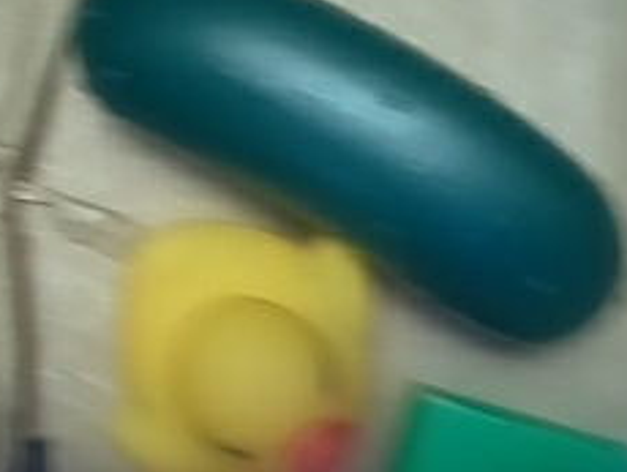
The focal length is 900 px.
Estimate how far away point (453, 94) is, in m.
0.104
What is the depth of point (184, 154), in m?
0.121
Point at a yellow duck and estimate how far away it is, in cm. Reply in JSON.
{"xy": [243, 326], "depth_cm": 9.9}
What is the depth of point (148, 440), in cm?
10.8
